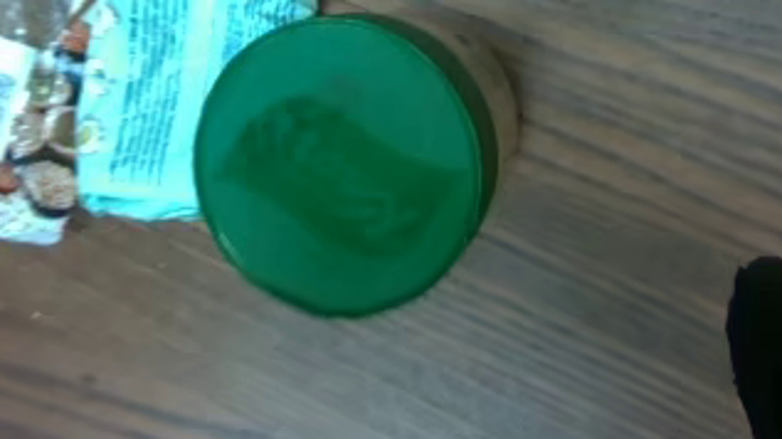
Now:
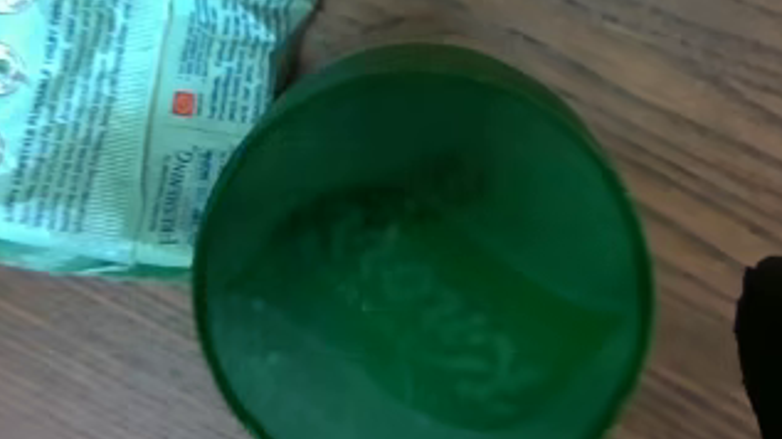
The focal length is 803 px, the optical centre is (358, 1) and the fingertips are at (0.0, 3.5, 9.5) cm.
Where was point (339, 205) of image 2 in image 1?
[277, 115]
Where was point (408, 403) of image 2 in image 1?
[334, 244]
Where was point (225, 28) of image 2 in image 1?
[249, 33]
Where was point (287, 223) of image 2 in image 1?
[246, 130]
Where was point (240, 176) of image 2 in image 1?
[216, 103]
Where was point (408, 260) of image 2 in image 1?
[324, 147]
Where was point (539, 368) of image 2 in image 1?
[412, 211]
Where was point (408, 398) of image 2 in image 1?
[334, 240]
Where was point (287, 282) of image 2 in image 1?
[251, 171]
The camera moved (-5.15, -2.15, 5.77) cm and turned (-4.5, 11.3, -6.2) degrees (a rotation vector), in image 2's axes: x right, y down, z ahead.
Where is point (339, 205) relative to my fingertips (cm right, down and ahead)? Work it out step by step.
Match in image 1: (277, 115)
Lens distortion: small
Without the rotation = (277, 115) rotated by (4.5, -11.3, 6.2) degrees = (104, 36)
Disparity in x = 104 - 339 = -235 px
Pixels from centre = 104 - 358 = -254 px
Depth = (focal length · move right - pixels from centre · move ahead) / disparity = (803 · (-5.15) - (-254) · 5.77) / (-235) = (-4135.45 - (-1465.58)) / (-235) = -2669.87 / (-235) = 11.4 cm
Right of the camera = (x - centre x) · depth / focal length = (339 - 358) · 11.4 / 803 = -0.3 cm
Down from the camera = (y - centre y) · depth / focal length = (205 - 1) · 11.4 / 803 = 2.9 cm
From the fingertips = (right, down, depth) - fingertips = (-0.3, 2.9, 11.4) - (0.0, 3.5, 9.5) = (-0.3, -0.6, 1.9) cm
If I closed now, would that point be between the fingertips? no
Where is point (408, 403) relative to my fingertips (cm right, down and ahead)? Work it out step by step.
Match in image 1: (334, 244)
Lens distortion: small
Without the rotation = (334, 244) rotated by (4.5, -11.3, 6.2) degrees = (152, 170)
Disparity in x = 152 - 408 = -256 px
Pixels from centre = 152 - 358 = -206 px
Depth = (focal length · move right - pixels from centre · move ahead) / disparity = (803 · (-5.15) - (-206) · 5.77) / (-256) = (-4135.45 - (-1188.62)) / (-256) = -2946.83 / (-256) = 11.5 cm
Right of the camera = (x - centre x) · depth / focal length = (408 - 358) · 11.5 / 803 = 0.7 cm
Down from the camera = (y - centre y) · depth / focal length = (403 - 1) · 11.5 / 803 = 5.8 cm
From the fingertips = (right, down, depth) - fingertips = (0.7, 5.8, 11.5) - (0.0, 3.5, 9.5) = (0.7, 2.3, 2.0) cm
If I closed now, would that point be between the fingertips? no
